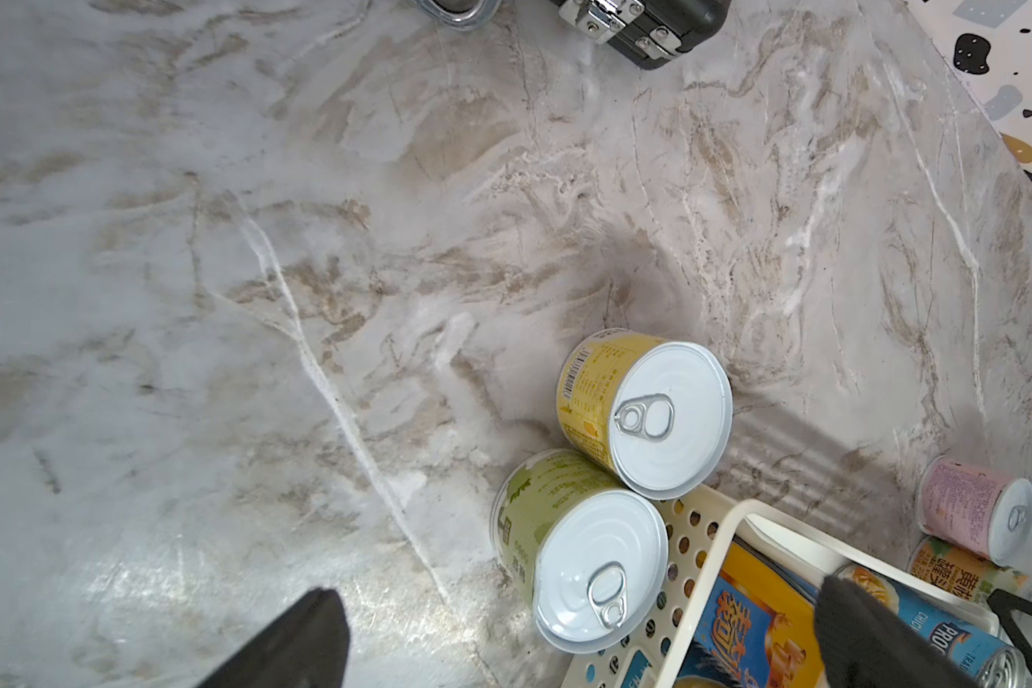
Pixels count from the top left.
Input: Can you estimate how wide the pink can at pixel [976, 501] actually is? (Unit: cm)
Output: 6.8 cm.
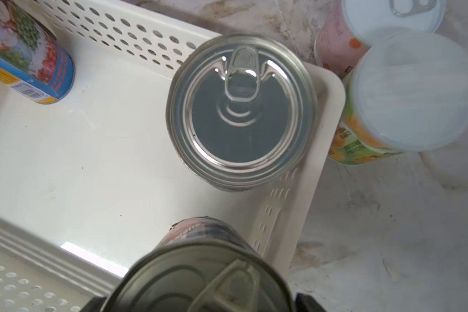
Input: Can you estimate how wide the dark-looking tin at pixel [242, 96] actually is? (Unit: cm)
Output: 8.5 cm.
